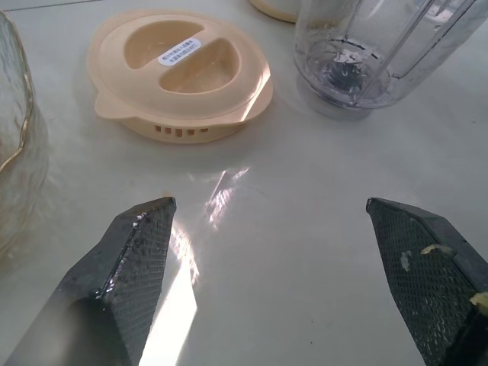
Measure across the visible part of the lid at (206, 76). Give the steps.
Actual size ≈ 12.8 cm
Edges: (91, 76), (269, 76)
Size in the image = 269 - 91 = 178 px
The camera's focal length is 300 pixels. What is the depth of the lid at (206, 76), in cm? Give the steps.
Distance = focal length · actual size / size in the image = 300 · 12.8 / 178 = 21.6 cm
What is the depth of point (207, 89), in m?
0.229
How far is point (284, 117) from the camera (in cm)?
24.7
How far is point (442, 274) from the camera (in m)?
0.064
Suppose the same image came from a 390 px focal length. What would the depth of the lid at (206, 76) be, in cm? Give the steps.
Distance = focal length · actual size / size in the image = 390 · 12.8 / 178 = 28.0 cm
